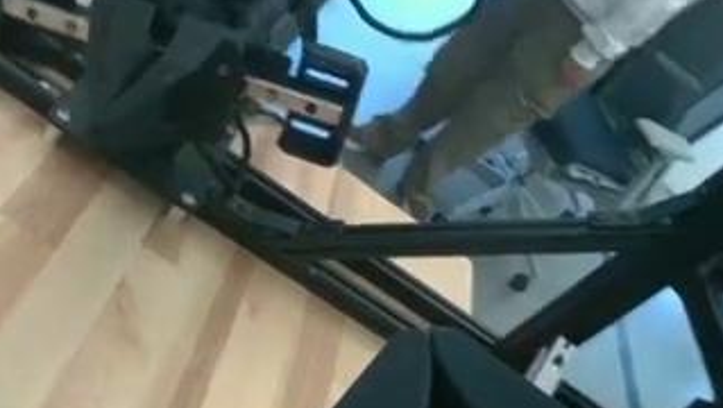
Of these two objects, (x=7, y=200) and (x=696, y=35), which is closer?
(x=7, y=200)

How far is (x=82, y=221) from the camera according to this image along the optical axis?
0.509m

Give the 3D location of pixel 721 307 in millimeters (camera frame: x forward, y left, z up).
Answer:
(782, -388, -111)

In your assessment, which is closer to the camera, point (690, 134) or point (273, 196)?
point (273, 196)

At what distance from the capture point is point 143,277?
513mm

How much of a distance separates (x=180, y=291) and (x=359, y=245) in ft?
0.470

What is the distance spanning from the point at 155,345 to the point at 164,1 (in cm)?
23.5

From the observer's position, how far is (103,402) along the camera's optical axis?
1.422ft

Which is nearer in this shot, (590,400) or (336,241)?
(336,241)

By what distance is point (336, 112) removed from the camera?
361mm

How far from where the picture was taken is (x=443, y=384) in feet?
0.284

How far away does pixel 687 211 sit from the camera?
1.726ft

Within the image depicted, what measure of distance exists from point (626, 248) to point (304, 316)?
0.835 feet

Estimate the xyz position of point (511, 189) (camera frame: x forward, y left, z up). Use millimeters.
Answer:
(2640, -537, 51)

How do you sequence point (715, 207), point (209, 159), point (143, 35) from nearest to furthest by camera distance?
1. point (143, 35)
2. point (715, 207)
3. point (209, 159)

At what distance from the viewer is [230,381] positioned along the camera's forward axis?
0.501 m

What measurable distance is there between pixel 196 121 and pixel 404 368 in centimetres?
28.0

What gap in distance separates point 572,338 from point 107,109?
43.1cm

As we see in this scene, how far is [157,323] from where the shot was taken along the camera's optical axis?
0.495 metres

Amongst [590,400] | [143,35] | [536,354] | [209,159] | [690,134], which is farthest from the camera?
[690,134]

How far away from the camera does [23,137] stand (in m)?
0.522

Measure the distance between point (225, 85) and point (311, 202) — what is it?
347 millimetres

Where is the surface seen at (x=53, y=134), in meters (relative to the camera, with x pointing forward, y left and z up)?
(0.543, 0.227, 0.051)
